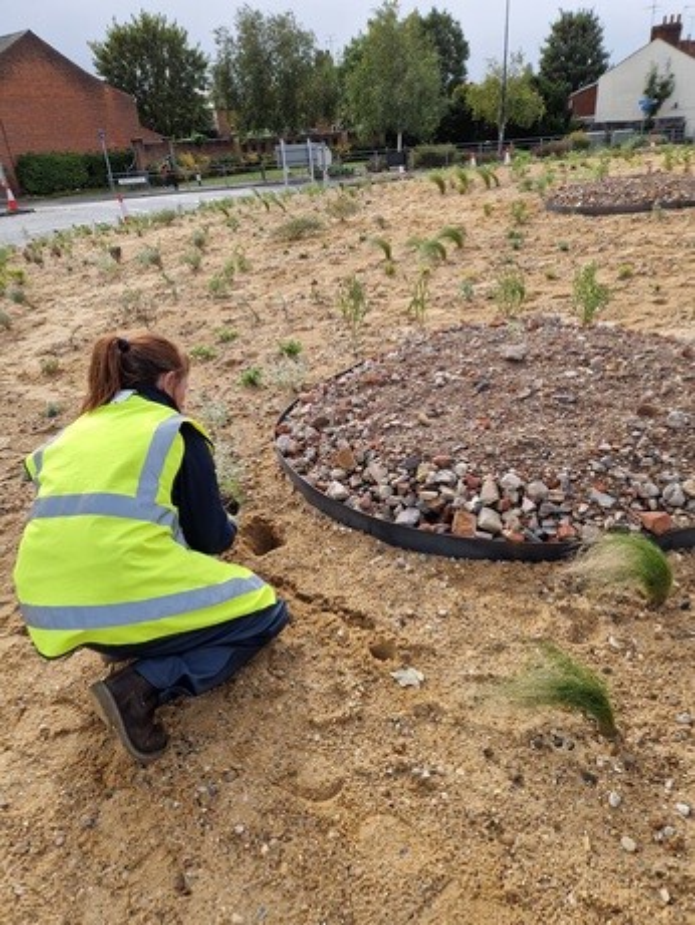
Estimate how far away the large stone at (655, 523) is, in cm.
267.0
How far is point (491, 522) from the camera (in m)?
2.744
